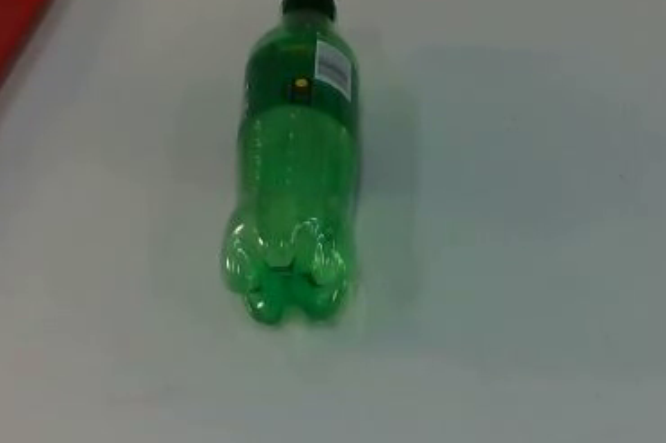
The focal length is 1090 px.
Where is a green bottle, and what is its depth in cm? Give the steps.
Location: (287, 251)
Opposite edges: (238, 147), (358, 153)
Size in the image = √((358 − 238)² + (153 − 147)²) = 120 px
Physical size ≈ 5.9 cm
Depth = focal length × physical size / size in the image = 1090 × 5.9 / 120 = 53.6 cm
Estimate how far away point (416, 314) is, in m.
0.524
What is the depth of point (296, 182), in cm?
51.1
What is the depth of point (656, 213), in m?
0.565
